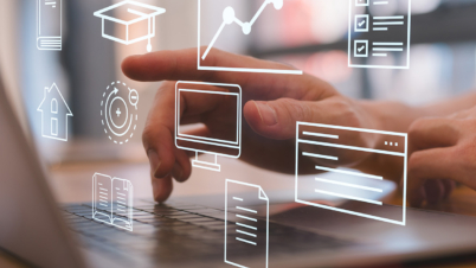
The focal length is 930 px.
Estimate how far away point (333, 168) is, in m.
0.527
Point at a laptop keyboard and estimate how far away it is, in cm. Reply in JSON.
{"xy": [181, 234], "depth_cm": 52.1}
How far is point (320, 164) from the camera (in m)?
0.531
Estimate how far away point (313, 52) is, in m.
0.526
